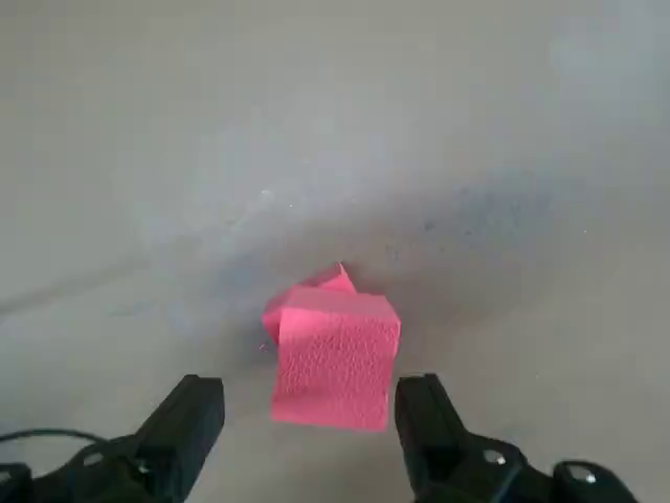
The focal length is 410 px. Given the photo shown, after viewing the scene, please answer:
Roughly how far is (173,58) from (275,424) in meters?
0.296

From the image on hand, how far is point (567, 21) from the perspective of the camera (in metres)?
0.308

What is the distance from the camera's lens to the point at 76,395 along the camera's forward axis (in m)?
0.322

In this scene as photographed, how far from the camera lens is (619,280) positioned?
0.332m

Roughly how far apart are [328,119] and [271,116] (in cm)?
4.3

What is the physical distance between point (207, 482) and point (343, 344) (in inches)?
8.89

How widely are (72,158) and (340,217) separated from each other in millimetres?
207

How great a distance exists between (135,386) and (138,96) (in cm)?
22.5

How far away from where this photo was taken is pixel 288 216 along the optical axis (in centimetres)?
31.4

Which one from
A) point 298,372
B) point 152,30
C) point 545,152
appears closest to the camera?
point 298,372

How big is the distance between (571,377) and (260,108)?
0.335 meters

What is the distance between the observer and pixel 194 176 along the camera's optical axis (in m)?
0.308

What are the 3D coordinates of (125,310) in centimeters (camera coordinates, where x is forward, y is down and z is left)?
(31.6, 4.3, 16.7)

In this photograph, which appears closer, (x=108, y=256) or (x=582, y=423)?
(x=108, y=256)

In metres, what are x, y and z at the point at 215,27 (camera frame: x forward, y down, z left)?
(0.297, -0.168, 0.091)

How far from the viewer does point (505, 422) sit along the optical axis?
34.1 cm

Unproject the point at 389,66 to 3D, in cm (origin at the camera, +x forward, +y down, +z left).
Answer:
(30.5, -14.3, -3.9)

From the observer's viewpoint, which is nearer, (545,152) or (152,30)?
(152,30)

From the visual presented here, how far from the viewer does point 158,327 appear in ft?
1.046

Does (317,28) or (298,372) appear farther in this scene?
(317,28)

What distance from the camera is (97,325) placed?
1.038ft

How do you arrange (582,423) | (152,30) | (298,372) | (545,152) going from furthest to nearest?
(582,423)
(545,152)
(152,30)
(298,372)

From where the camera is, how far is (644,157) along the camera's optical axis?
0.322 metres
